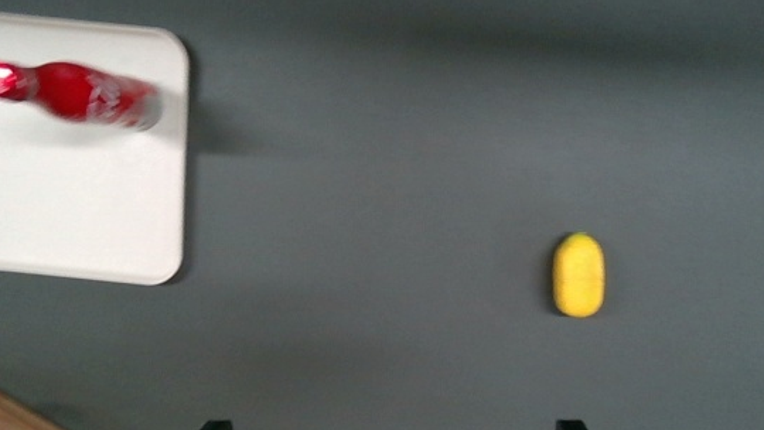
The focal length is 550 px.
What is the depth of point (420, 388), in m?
0.61
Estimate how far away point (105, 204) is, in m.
0.58
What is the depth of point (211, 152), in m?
0.58
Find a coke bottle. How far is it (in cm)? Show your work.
Pixel: (78, 94)
Opposite edges: (62, 117), (77, 64)
Size in pixels = sqrt((77 - 62)^2 + (117 - 64)^2) = 55 px
Actual size: about 4.6 cm
Depth = focal length * actual size / size in pixels = 550 * 4.6 / 55 = 46.0 cm
